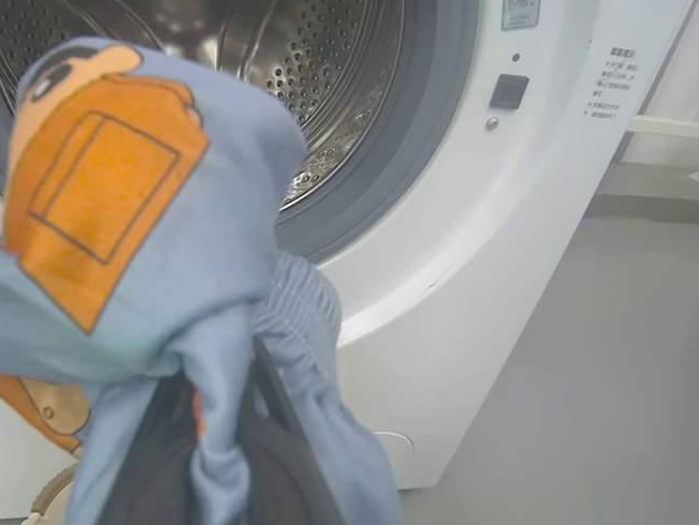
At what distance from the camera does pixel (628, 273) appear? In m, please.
~1.223 m
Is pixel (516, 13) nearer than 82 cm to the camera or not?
Yes
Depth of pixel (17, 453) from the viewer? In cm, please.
~40.3 cm
